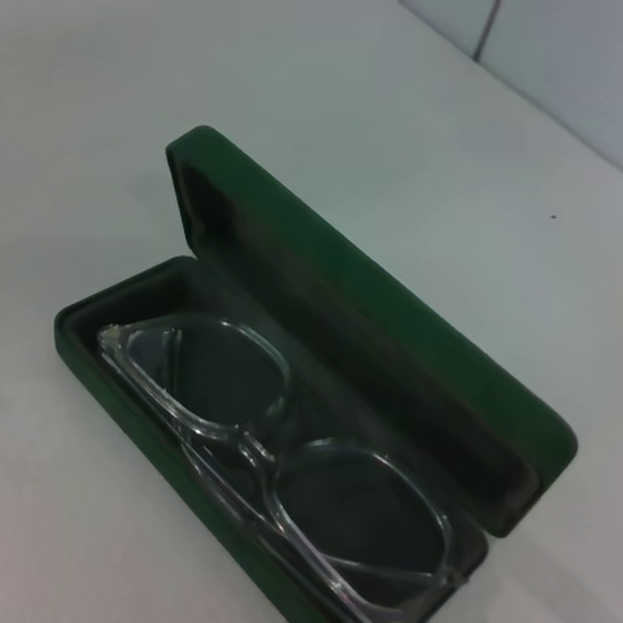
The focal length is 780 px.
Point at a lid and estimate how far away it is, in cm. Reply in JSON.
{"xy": [497, 444], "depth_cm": 21.8}
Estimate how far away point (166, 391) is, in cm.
27.3
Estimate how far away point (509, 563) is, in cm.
27.1
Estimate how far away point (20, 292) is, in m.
0.307
